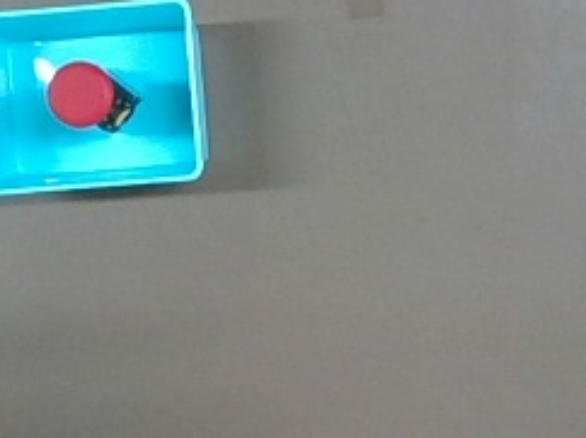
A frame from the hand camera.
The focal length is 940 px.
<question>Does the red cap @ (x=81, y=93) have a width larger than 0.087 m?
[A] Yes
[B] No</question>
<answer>B</answer>
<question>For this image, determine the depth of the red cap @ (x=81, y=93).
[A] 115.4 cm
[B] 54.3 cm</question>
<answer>B</answer>
